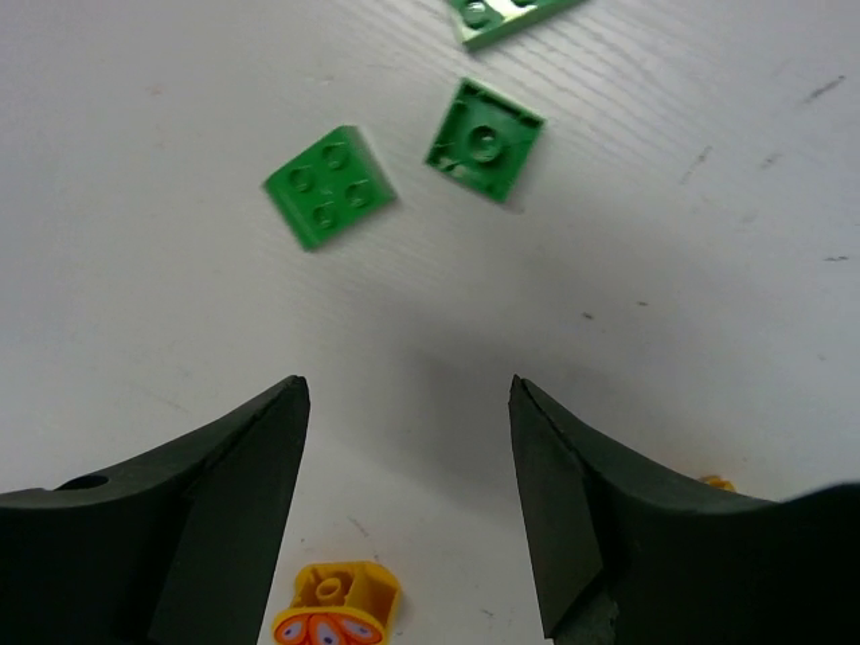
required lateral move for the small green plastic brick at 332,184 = left
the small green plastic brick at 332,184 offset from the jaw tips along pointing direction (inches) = 3
